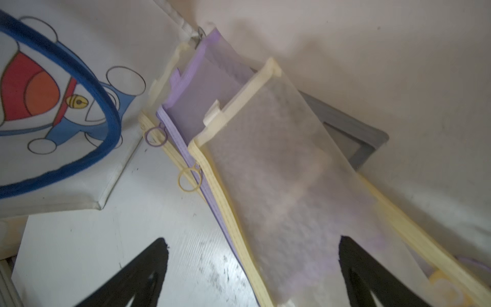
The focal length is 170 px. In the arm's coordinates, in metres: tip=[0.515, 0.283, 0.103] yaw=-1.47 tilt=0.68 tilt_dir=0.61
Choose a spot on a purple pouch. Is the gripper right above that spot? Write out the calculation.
Purple pouch: pixel (213, 79)
Going straight down, the gripper lands at: (282, 213)
Offset right in the image ≈ -0.064 m
Offset up in the image ≈ 0.130 m
Image right, in the arm's axes = (cos(yaw), sin(yaw)) = (cos(-1.47), sin(-1.47)) = (0.101, -0.995)
Image up, in the arm's axes = (-sin(yaw), cos(yaw)) = (0.995, 0.101)
Move = offset right · image right + offset up · image up = -0.064 · (0.101, -0.995) + 0.130 · (0.995, 0.101) = (0.123, 0.077) m
Goal = tip + move = (0.515, 0.283) + (0.123, 0.077) = (0.638, 0.360) m
Distance to move = √(0.123² + 0.077²) = 0.145 m
Lined up (within 0.02 m)? 0.145 ≥ 0.02, so no
